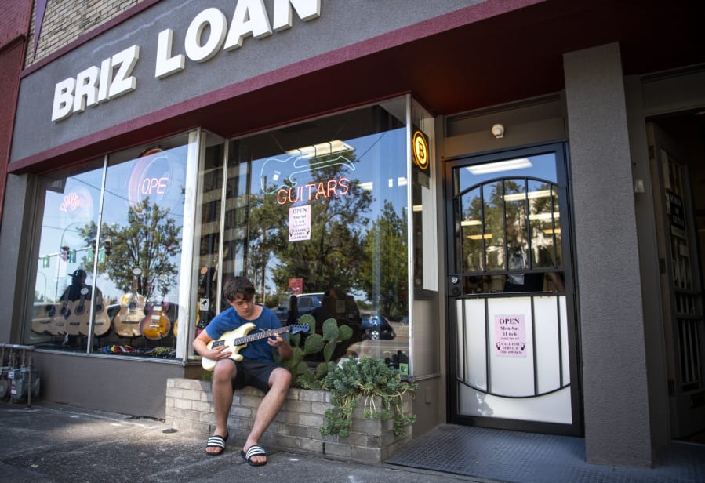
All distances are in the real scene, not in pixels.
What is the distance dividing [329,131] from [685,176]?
134 inches

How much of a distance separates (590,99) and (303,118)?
2.81 m

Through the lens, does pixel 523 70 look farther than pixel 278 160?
No

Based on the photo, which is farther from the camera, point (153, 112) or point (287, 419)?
point (153, 112)

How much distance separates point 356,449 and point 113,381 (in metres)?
3.38

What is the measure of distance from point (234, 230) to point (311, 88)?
198 centimetres

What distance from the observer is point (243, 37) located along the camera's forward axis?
5055mm

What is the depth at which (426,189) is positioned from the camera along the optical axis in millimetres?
4906

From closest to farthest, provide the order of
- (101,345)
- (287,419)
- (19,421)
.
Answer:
(287,419) < (19,421) < (101,345)

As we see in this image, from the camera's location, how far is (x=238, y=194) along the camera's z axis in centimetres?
604

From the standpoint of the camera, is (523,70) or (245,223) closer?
(523,70)

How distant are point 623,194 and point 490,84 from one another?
155 centimetres

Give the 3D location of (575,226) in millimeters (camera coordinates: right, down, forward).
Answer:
(1579, -108, 3715)

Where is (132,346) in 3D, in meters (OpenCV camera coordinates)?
(-2.55, 1.21, 6.09)

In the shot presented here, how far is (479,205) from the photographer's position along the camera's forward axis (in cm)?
488

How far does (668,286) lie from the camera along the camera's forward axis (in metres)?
4.16

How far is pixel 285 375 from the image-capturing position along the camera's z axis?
4.04 metres

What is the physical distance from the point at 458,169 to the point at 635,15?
6.41 ft

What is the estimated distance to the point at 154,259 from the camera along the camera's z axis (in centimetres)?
630

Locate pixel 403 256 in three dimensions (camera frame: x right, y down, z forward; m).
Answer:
(0.46, 0.14, 4.75)

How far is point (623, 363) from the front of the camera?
11.3ft

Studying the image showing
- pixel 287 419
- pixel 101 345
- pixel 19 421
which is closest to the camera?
pixel 287 419

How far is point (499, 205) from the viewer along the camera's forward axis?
4.80 metres
